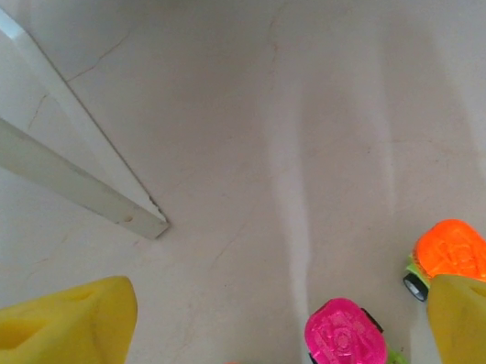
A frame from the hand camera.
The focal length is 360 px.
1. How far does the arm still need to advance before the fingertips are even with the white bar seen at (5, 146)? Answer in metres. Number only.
0.021
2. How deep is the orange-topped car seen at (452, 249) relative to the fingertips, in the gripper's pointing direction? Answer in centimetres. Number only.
3.9
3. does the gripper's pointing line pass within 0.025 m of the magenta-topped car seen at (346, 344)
nope
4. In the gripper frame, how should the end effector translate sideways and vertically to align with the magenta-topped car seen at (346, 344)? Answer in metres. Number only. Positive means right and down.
[0.024, 0.044]
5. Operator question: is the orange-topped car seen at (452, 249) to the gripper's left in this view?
nope
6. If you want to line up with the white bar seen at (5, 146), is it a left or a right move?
left
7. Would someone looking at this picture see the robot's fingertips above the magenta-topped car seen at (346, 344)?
yep
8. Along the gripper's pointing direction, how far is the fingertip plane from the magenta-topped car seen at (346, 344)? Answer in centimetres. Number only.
1.9
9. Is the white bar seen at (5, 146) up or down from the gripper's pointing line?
up
